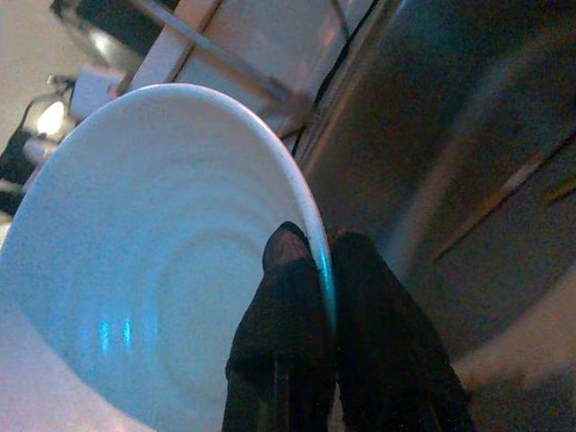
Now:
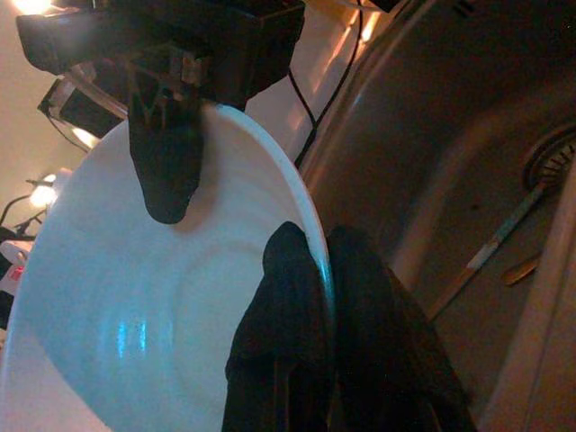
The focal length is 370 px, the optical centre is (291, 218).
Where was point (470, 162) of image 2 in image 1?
[516, 81]
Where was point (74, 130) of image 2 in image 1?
[90, 32]
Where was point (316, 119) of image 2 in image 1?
[351, 32]
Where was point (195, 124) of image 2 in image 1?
moved
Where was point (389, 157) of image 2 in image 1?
[429, 72]
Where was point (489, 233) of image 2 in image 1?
[531, 152]
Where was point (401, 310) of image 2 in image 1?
on the gripper
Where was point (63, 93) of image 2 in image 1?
out of view
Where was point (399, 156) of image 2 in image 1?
[439, 71]
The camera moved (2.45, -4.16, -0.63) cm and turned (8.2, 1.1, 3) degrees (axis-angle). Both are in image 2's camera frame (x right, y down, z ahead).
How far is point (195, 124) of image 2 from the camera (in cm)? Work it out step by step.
In image 1: it moved, so can't triangulate
Depth: about 13.0 cm
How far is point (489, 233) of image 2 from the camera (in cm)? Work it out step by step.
In image 1: (531, 152)
Lens distortion: small
Without the rotation = (531, 152) rotated by (-8.2, -1.1, -3) degrees = (515, 194)
Parallax in y = 194 - 233 = -39 px
Pixels from centre = 194 - 218 = -24 px
Depth = (focal length * move down - pixels from centre * move ahead) / parallax = (370 * (-4.16) - (-24) * (-0.63)) / (-39) = (-1539.2 - 15.12) / (-39) = -1554.32 / (-39) = 39.9 cm
